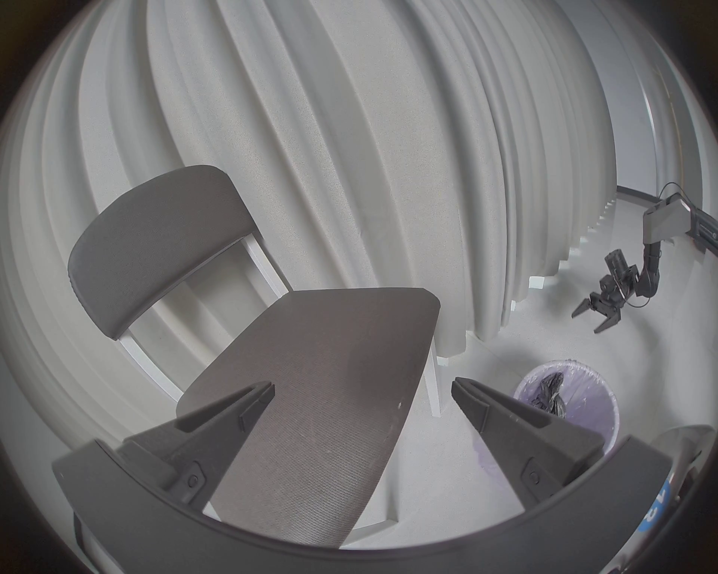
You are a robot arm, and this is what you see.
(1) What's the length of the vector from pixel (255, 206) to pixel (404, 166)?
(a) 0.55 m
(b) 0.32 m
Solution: b
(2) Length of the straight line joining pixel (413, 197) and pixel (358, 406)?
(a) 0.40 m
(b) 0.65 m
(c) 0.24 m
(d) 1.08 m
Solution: a
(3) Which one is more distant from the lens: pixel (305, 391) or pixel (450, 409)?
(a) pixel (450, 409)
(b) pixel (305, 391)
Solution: a
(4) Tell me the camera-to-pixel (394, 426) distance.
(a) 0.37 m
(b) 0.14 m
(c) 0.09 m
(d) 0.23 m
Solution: b
